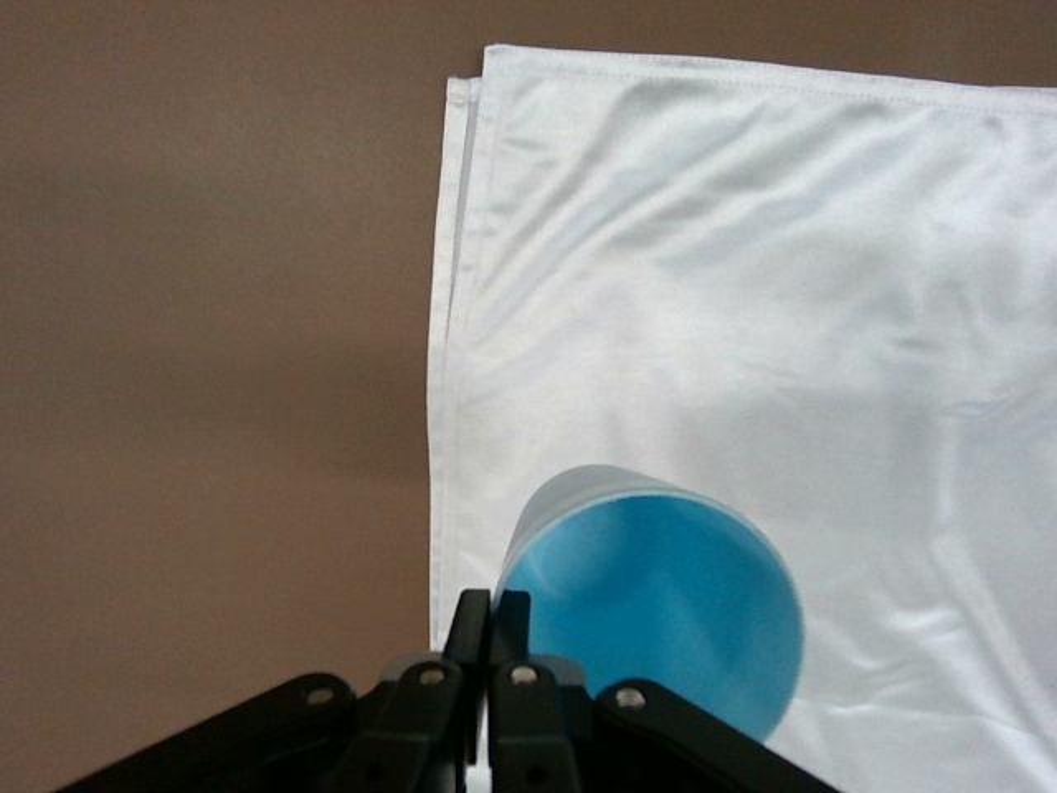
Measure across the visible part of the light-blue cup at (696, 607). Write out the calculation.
Real size ≈ 7.7 cm
Edges: (507, 553), (801, 637)
Apparent size = √((801 - 507)² + (637 - 553)²) = 306 px
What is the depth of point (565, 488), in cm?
21.5
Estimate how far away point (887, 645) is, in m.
0.380
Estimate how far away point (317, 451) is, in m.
0.371
